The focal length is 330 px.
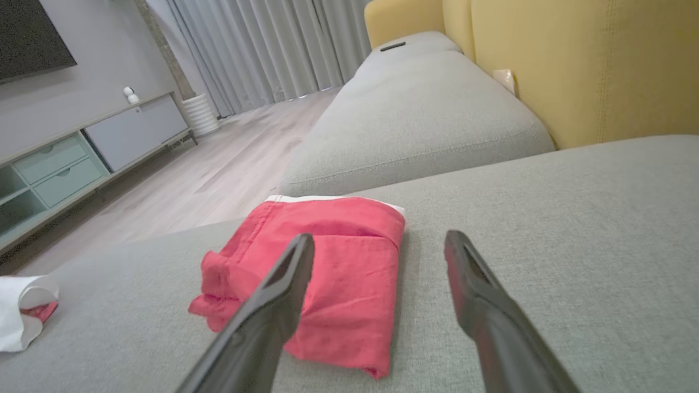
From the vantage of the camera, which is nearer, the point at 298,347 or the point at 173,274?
the point at 298,347

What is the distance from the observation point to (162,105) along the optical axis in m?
2.863

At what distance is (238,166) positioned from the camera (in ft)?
7.017

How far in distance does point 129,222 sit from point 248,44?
2.653 metres

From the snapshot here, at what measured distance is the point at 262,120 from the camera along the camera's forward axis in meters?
3.316

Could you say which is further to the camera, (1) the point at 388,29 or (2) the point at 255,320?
(1) the point at 388,29

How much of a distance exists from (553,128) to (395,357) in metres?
0.583

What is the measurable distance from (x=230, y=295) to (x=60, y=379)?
20.7 centimetres

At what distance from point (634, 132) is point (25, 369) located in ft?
2.685

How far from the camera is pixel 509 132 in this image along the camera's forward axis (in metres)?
0.576

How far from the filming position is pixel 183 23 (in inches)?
147.64

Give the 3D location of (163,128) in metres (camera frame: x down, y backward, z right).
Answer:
(-0.558, -2.823, -1.535)

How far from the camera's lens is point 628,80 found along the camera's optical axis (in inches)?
16.89

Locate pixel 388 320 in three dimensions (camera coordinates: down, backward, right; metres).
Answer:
(0.082, -0.207, 0.025)

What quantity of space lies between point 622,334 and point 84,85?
3.440 metres

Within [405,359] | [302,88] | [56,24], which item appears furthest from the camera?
[302,88]

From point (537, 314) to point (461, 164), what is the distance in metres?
0.416

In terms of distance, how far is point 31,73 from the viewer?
2.208 meters

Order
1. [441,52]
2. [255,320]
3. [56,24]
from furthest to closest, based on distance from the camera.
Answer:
[56,24] → [441,52] → [255,320]

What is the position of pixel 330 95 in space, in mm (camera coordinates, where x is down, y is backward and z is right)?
(-1053, -3469, -196)

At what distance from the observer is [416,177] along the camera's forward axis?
608 mm

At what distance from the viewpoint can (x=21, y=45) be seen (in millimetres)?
2174

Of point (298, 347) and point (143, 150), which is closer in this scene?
point (298, 347)
